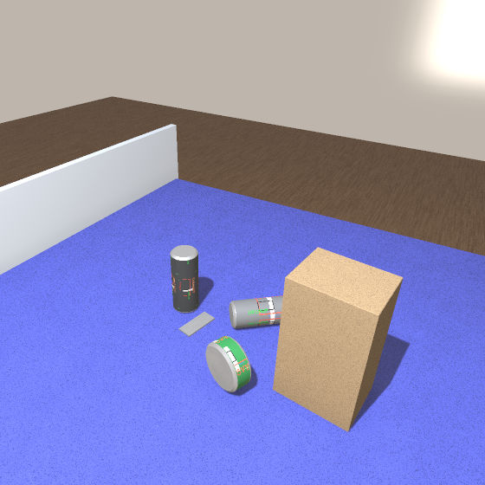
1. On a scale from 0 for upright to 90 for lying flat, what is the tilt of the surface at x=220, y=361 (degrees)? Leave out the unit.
0
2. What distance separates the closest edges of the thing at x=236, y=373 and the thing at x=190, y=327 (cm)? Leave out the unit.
9.1
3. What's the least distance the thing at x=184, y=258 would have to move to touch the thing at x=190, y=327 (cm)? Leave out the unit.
1.6
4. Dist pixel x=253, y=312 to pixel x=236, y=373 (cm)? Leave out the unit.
17.0
